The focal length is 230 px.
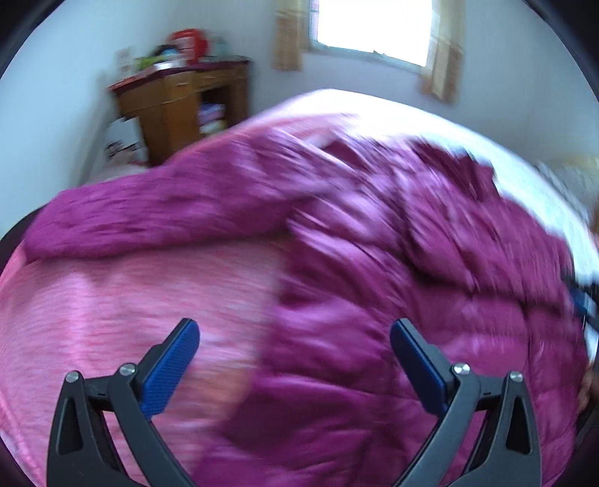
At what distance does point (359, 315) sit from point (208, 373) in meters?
0.086

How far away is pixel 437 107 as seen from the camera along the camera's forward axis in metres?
1.336

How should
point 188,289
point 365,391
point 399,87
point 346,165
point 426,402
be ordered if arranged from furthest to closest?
point 399,87 → point 346,165 → point 188,289 → point 365,391 → point 426,402

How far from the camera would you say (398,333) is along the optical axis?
0.093 metres

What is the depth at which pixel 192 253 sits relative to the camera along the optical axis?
0.159 metres

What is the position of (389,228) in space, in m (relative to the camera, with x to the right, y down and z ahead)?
(0.075, -0.021, 0.166)

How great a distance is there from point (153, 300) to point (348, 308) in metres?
0.121

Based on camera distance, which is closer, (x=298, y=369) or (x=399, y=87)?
(x=298, y=369)

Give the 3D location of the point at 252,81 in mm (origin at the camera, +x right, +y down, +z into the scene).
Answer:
(-382, -1670, 1712)

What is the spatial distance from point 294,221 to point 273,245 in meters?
0.023

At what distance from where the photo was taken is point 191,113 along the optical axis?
4.194 ft

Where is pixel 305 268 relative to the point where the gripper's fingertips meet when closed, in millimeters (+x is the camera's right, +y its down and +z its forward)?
(8, -28, 1)

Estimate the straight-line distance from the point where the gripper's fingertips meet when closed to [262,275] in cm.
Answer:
3.6

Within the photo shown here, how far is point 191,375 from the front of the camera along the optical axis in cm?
10.3

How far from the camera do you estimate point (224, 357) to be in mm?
113

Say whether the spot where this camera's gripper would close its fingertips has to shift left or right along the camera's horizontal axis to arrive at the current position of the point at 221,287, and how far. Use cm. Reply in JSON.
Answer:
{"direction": "left", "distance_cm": 4.6}

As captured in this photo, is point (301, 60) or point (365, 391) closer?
point (365, 391)

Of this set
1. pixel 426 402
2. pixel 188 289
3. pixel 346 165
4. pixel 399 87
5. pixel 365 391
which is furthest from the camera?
pixel 399 87

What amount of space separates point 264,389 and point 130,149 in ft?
5.983

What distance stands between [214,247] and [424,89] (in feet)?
6.721

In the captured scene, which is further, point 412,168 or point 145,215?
point 412,168

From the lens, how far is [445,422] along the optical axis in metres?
0.040

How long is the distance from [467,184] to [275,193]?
27.3 centimetres

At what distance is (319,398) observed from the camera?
0.277ft

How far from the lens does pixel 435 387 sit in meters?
0.060

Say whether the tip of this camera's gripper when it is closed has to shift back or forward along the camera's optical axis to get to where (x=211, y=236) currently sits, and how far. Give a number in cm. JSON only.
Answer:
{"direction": "forward", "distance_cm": 2.7}

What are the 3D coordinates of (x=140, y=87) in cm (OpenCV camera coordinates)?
(-98.5, -109.3, 93.3)
